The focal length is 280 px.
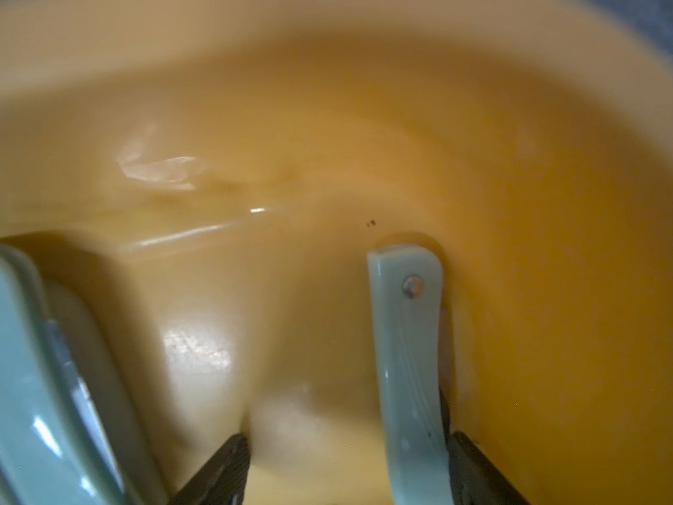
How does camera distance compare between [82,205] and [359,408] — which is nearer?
[82,205]

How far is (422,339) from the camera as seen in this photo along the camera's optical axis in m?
0.086

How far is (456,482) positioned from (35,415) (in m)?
0.113

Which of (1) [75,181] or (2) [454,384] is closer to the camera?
(1) [75,181]

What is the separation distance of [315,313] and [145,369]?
0.056 metres

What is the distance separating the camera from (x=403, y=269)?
82 millimetres

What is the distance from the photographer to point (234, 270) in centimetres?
8.7

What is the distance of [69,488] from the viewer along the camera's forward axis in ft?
0.256

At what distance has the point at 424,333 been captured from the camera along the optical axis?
86 mm

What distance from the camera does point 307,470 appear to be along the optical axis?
103mm

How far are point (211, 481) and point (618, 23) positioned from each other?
6.51 inches

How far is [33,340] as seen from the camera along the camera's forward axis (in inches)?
2.85

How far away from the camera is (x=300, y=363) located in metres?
0.095

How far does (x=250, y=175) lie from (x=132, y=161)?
29mm

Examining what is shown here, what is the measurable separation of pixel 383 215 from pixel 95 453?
0.333 ft

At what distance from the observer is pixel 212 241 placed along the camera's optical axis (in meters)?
0.084

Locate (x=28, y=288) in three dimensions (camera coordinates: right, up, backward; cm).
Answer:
(-7.4, -0.8, -7.2)

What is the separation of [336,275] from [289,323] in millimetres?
21

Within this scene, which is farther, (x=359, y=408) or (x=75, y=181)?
(x=359, y=408)

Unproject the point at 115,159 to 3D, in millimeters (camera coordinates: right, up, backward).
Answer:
(-56, 22, -75)

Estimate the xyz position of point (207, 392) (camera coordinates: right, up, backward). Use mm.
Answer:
(-42, -43, -95)
